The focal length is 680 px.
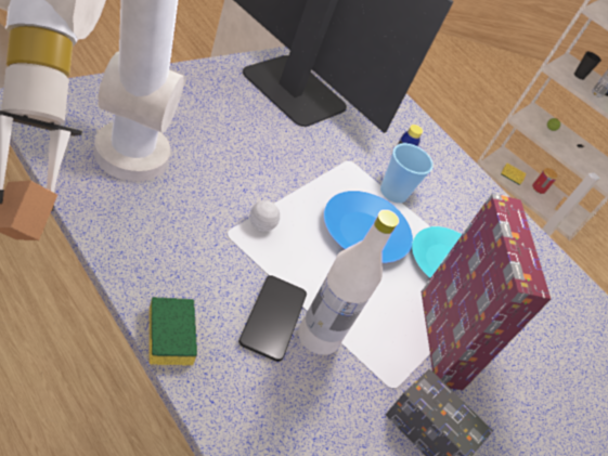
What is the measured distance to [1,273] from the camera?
2121 millimetres

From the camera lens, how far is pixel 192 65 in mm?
1543

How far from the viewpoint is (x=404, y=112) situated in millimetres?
1684

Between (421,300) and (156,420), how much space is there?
1030 mm

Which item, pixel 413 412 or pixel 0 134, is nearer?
pixel 0 134

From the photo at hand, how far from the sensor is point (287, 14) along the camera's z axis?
1.519m

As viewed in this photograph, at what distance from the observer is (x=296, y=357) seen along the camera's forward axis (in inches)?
43.58

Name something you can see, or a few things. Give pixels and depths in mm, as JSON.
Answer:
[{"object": "ball", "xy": [264, 216], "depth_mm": 1227}, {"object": "phone", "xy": [273, 318], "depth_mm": 1131}, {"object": "box", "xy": [439, 424], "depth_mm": 1017}]

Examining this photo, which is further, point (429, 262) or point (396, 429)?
point (429, 262)

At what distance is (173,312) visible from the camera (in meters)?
1.055

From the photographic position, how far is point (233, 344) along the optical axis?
1.087m

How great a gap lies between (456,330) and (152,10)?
0.686 metres

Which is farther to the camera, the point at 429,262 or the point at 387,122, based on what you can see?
the point at 387,122

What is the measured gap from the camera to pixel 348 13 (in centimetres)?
140.2

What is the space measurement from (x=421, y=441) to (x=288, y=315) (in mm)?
293

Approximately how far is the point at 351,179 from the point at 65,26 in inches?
29.61

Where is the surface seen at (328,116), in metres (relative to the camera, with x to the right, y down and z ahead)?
(0.057, -0.255, 1.560)

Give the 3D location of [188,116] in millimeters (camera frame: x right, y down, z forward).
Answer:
(-242, -232, 1422)
